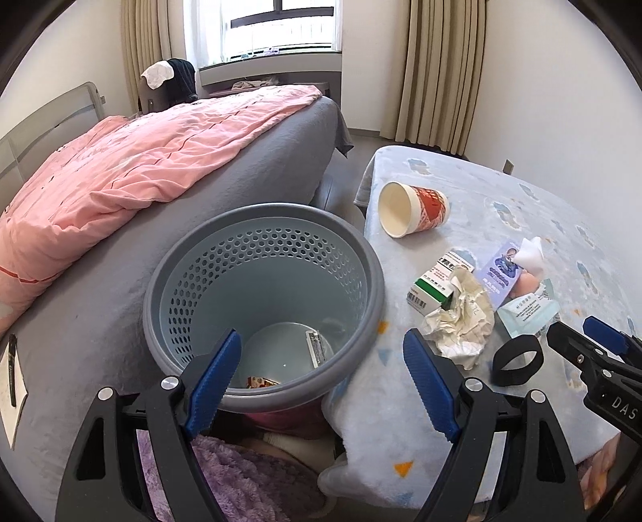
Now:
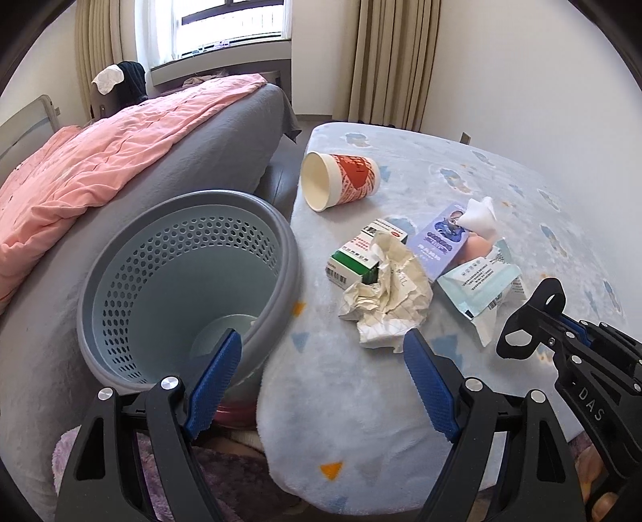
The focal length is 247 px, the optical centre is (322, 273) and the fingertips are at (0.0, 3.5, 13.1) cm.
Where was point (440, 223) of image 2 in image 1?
[499, 259]
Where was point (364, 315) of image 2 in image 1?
[443, 337]
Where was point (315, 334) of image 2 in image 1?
[397, 350]
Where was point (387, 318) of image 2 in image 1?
[461, 341]
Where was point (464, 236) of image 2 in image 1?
[517, 272]
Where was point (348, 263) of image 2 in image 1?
[429, 290]
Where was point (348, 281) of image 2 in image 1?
[428, 306]
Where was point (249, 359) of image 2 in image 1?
[345, 370]
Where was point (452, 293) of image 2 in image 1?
[508, 322]
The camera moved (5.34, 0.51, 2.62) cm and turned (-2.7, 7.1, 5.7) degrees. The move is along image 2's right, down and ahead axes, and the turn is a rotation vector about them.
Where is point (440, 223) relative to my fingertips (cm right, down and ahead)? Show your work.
Match in image 1: (499, 259)
Lens distortion: too large to triangulate
Depth: about 24.6 cm
Right of the camera: about 13.0 cm
Down from the camera: about -5.6 cm
Offset = (right, down, depth) - fingertips = (13.0, -5.6, 24.6) - (0.0, 3.5, 13.1) = (13.0, -9.1, 11.5) cm
Is that point where the fingertips would close? no
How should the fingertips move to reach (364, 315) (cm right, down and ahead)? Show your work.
Match in image 1: (443, 337)
Lens distortion: too large to triangulate
Depth: about 17.6 cm
Right of the camera = (x - centre x) * depth / focal length = (364 - 322) * 17.6 / 247 = 3.0 cm
Down from the camera = (y - centre y) * depth / focal length = (315 - 273) * 17.6 / 247 = 3.0 cm
Offset = (right, down, depth) - fingertips = (3.0, 3.0, 17.6) - (0.0, 3.5, 13.1) = (3.0, -0.5, 4.5) cm
Is that point where the fingertips would close? no
